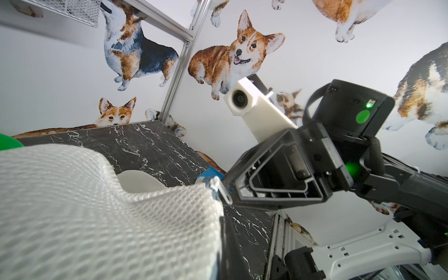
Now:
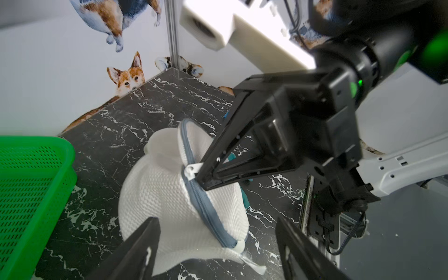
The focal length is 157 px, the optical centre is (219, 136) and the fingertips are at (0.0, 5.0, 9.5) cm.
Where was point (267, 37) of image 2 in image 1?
[279, 113]
